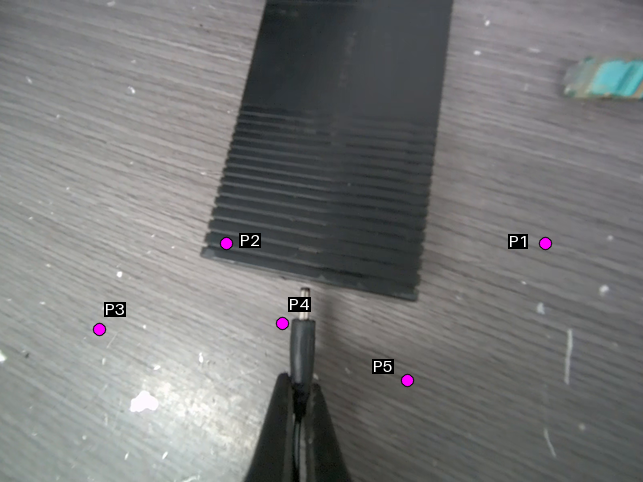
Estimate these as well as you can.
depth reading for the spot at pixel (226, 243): 108mm
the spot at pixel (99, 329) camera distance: 109mm
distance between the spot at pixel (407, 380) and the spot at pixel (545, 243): 69mm
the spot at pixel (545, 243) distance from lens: 101mm
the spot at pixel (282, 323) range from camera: 103mm
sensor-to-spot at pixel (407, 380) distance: 96mm
